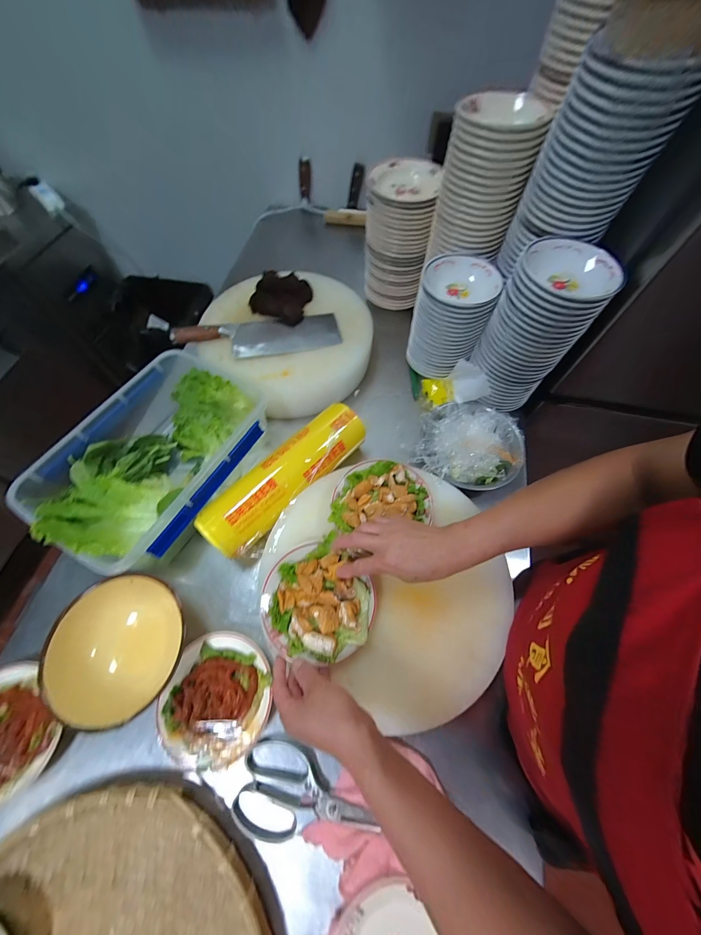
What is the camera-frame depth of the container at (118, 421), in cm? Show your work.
Opposite edges: (256, 401), (133, 568)
Real size across the line of sight ~ 36.7 cm
Size in the image = sqrt((256 - 133)**2 + (568 - 401)**2) = 207 px
Focal length ~ 320 px
Distance = focal length * real size / size in the image = 320 * 36.7 / 207 = 56.7 cm
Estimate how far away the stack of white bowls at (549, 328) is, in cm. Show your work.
Opposite edges: (609, 254), (486, 402)
Real size across the line of sight ~ 33.1 cm
Size in the image = sqrt((609 - 486)**2 + (402 - 254)**2) = 192 px
Distance = focal length * real size / size in the image = 320 * 33.1 / 192 = 55.2 cm
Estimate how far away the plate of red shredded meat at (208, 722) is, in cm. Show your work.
Opposite edges: (215, 631), (215, 771)
Real size across the line of sight ~ 19.6 cm
Size in the image = 771 - 631 = 140 px
Distance = focal length * real size / size in the image = 320 * 19.6 / 140 = 44.8 cm
